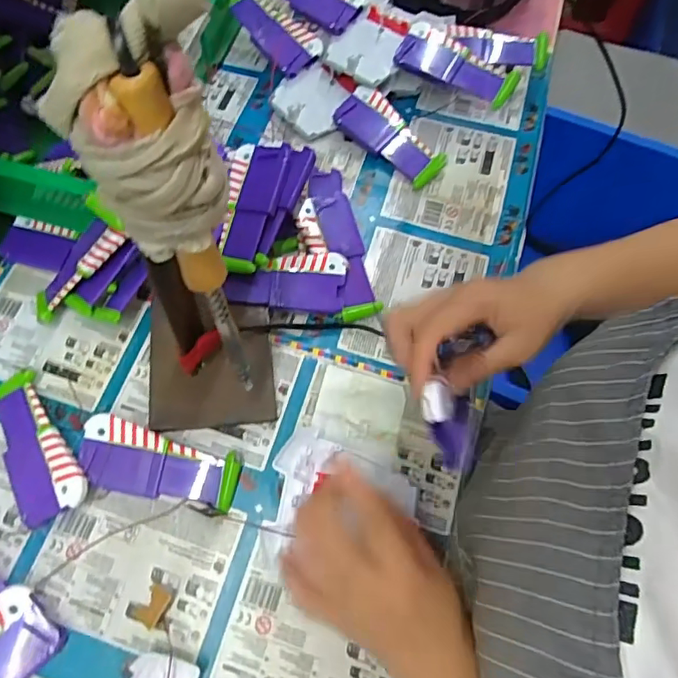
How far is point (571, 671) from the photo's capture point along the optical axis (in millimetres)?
233

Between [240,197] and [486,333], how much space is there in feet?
0.804

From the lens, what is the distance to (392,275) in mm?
497

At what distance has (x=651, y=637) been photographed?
0.715 feet

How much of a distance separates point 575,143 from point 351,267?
55.9 centimetres

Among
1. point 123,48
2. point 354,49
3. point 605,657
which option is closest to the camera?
point 123,48

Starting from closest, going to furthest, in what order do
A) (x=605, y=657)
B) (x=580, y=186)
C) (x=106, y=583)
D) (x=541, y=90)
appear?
1. (x=605, y=657)
2. (x=106, y=583)
3. (x=541, y=90)
4. (x=580, y=186)

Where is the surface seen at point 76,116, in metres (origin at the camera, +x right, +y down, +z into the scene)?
(-0.096, -0.081, 0.186)

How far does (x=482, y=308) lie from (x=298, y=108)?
0.331 m

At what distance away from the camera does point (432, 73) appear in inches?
20.79

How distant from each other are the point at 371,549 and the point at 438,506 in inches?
4.80

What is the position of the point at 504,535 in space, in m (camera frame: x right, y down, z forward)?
(0.087, 0.104, 0.294)

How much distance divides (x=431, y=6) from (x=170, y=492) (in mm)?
559

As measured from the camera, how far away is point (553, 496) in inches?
11.09

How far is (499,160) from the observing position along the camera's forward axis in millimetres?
546

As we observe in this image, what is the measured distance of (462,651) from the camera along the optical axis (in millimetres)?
307

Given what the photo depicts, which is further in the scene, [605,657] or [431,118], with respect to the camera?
[431,118]

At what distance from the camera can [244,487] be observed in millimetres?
408

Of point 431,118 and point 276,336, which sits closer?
point 276,336

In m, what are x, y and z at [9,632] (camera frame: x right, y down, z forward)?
(-0.216, 0.192, 0.335)

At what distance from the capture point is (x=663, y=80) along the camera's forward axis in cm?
106.0
